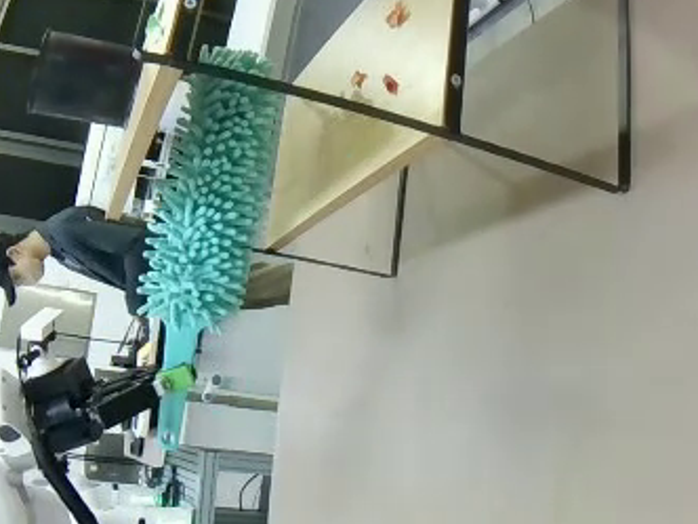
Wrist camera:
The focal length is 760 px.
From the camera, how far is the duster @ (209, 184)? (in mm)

737mm

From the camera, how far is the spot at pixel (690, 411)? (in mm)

442mm

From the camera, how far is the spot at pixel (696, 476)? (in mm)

424mm

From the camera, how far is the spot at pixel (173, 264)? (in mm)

734mm

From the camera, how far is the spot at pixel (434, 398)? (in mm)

760mm

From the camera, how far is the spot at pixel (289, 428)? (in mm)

1169mm

